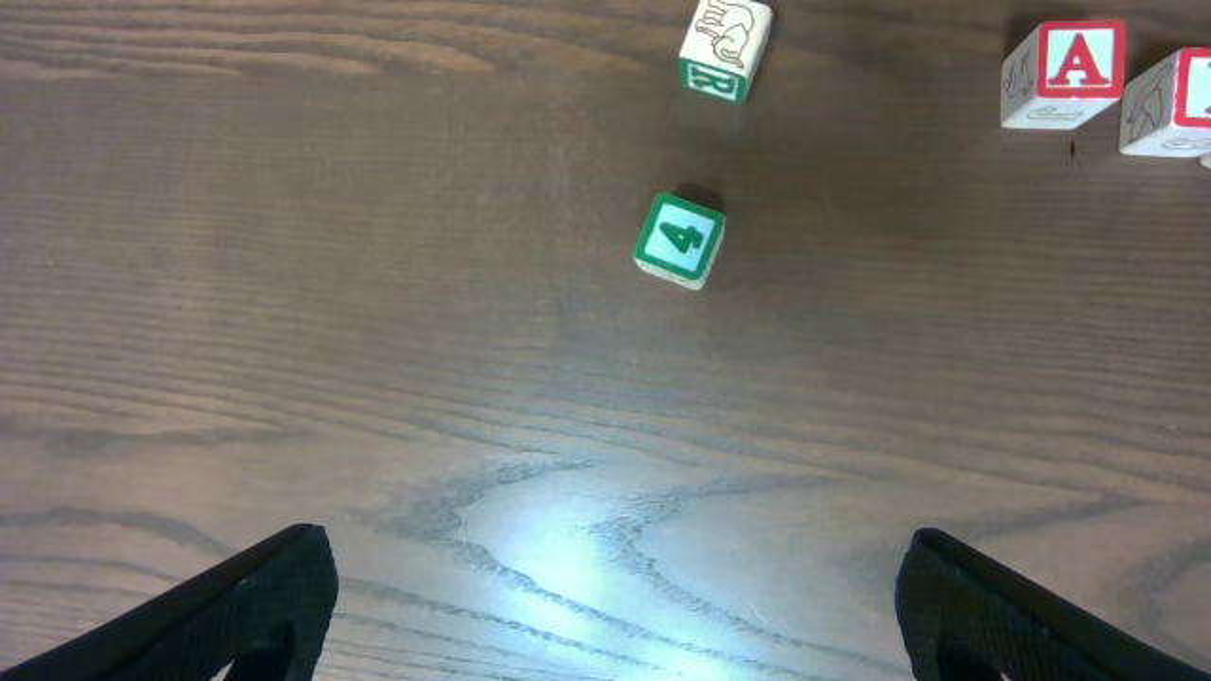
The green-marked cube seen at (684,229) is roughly 31 mm across.
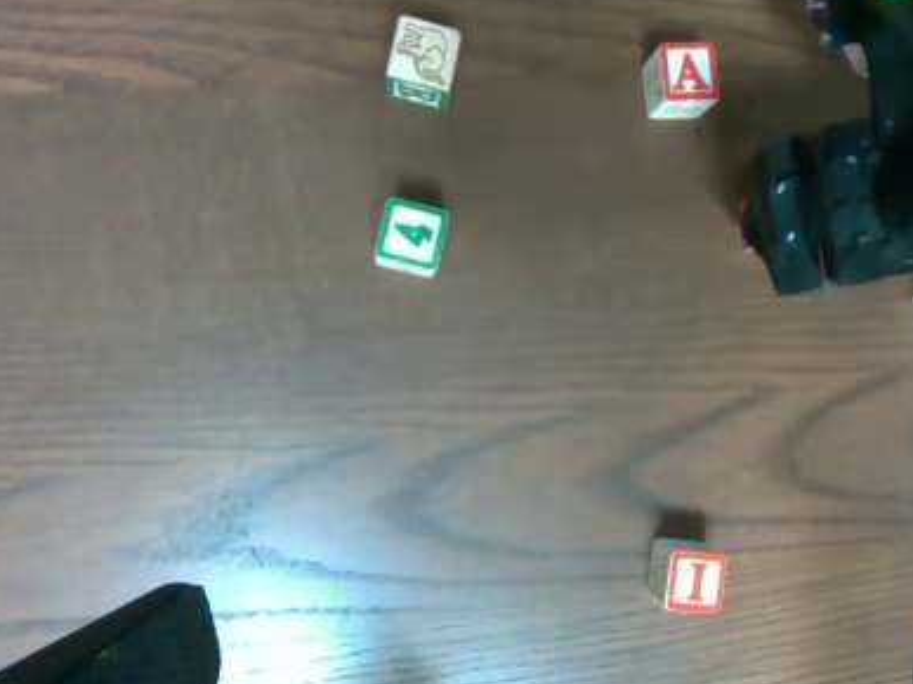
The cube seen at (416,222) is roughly 30 mm across.
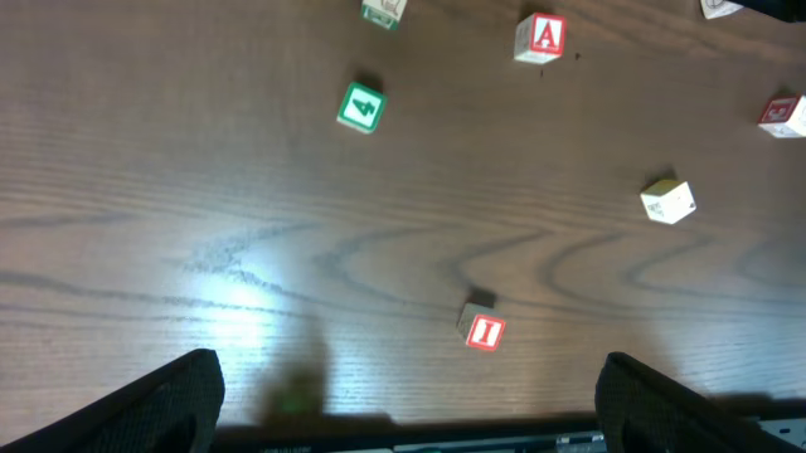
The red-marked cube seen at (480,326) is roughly 39 mm across.
